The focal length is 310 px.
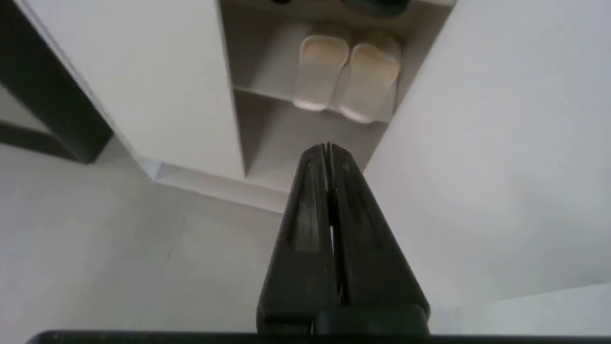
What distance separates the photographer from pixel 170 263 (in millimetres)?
822

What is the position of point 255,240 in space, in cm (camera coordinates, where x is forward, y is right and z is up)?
(85.7, -13.0, -19.2)

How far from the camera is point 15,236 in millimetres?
834

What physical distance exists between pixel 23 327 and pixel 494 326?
3.758ft

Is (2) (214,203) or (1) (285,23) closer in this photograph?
(1) (285,23)

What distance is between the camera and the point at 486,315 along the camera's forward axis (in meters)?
0.791

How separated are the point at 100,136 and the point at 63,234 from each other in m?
0.292

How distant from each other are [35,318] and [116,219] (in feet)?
0.919

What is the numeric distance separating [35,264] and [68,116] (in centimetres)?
39.3

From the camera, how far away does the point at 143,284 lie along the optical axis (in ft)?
2.614

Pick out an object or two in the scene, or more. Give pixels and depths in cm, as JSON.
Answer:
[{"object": "white slippers", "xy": [368, 80], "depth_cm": 56.8}]

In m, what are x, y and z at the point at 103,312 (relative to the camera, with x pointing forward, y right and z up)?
(0.765, -0.490, -0.352)

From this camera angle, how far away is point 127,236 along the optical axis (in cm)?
84.7

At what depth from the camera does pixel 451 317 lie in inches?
31.08

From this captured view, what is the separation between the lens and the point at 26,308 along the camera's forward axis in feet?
2.491

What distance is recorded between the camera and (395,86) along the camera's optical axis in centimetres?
56.4
